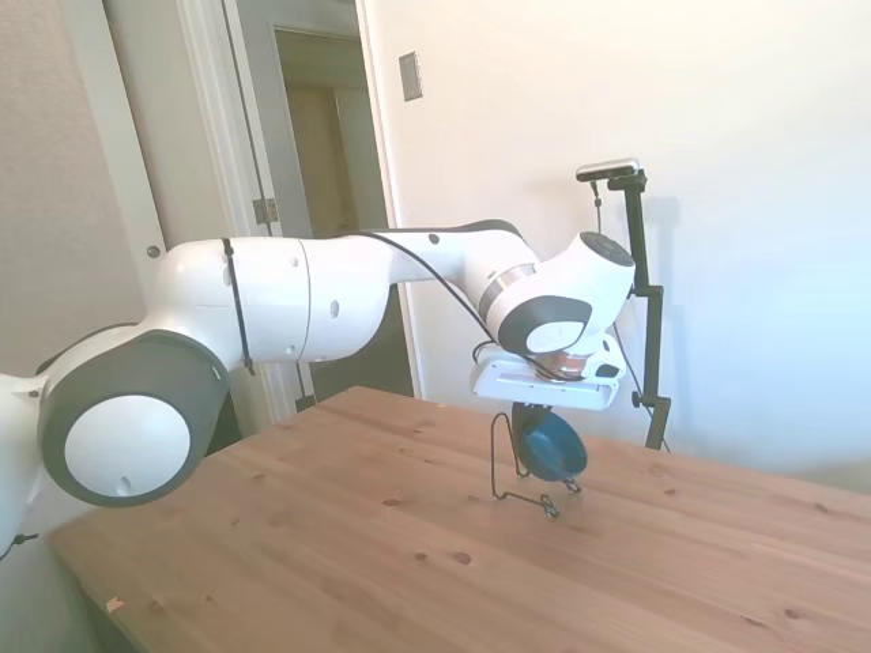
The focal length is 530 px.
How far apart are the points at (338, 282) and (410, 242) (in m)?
0.15
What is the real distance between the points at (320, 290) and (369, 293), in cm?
4.5
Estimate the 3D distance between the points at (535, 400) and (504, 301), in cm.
22.6
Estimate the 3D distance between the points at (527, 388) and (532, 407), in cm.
5.0
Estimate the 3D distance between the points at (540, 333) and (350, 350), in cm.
20.8
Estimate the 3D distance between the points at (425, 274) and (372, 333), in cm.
15.6
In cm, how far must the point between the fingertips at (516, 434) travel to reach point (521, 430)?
2.7
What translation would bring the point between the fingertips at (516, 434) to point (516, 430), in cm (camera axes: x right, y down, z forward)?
-0.4, -1.1, -2.4
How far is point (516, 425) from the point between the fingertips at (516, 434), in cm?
3.9
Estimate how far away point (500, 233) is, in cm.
61.8
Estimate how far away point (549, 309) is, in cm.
54.7
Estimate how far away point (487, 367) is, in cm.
68.7
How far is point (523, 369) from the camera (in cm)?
69.0
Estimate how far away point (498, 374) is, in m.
0.70
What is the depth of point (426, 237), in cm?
58.4
